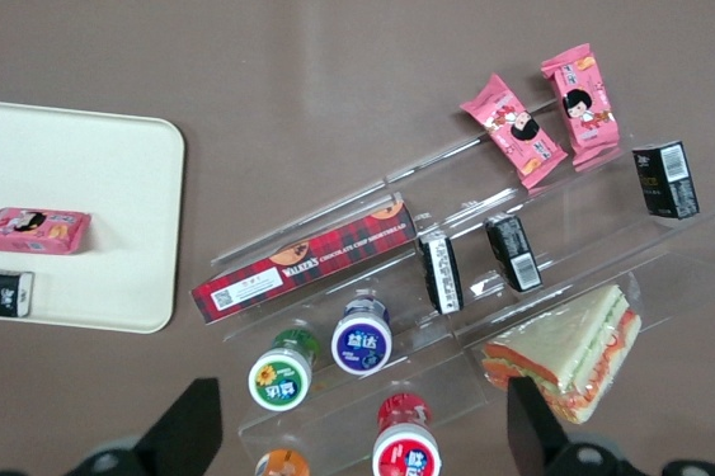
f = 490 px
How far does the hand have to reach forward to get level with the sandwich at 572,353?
Approx. 21.6cm
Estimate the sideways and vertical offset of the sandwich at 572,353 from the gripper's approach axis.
14.3cm right, 8.3cm down
